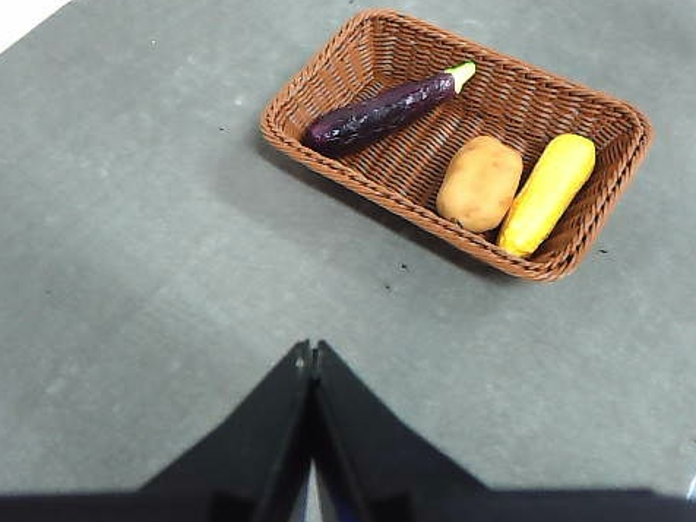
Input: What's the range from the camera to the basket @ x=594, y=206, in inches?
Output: Depth: 20.2 inches.
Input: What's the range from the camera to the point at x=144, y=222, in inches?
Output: Depth: 24.0 inches.
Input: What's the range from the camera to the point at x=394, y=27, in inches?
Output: Depth: 25.6 inches.
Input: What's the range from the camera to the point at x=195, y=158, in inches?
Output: Depth: 25.5 inches.
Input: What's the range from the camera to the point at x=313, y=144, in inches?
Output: Depth: 23.7 inches.
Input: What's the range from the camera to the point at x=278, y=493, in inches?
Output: Depth: 3.7 inches.
